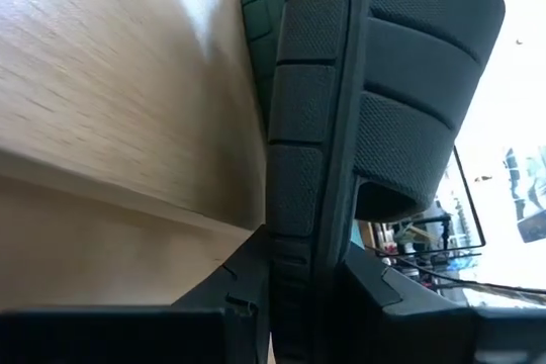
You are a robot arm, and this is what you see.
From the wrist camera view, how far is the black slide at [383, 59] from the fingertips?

6.2 centimetres

